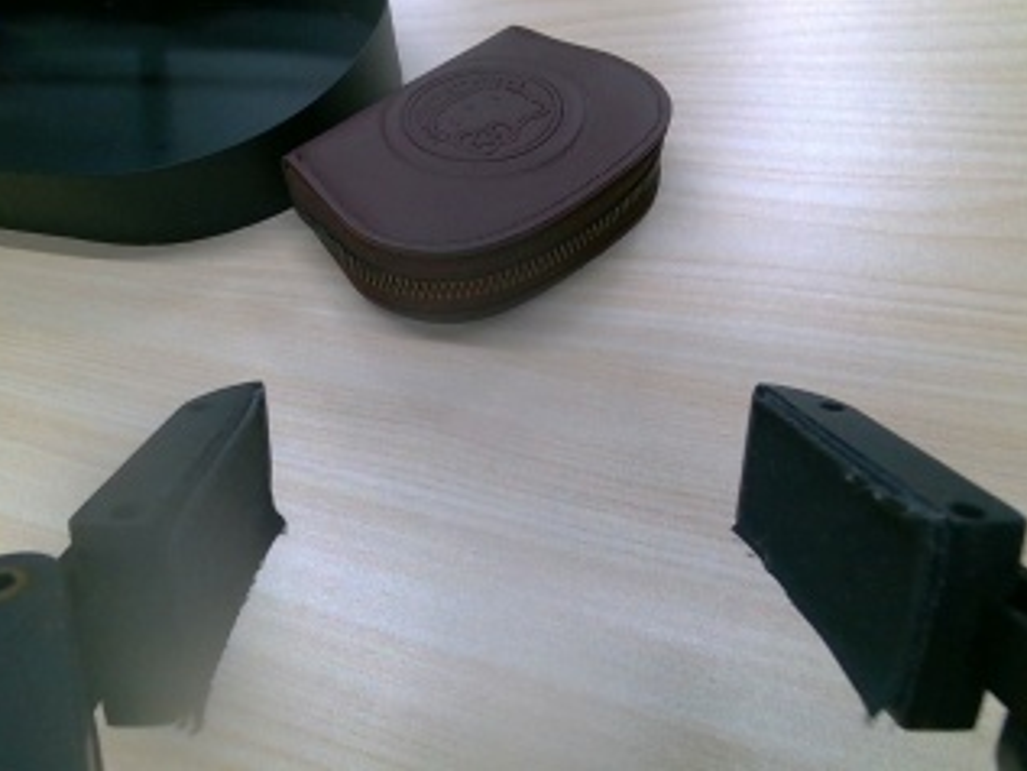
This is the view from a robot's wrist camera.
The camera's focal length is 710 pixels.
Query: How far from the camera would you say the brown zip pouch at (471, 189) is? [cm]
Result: 18.8
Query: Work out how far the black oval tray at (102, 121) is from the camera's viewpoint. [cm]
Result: 28.4
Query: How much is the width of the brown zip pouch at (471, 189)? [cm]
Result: 10.7
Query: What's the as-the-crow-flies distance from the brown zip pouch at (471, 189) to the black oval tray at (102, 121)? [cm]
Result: 18.2
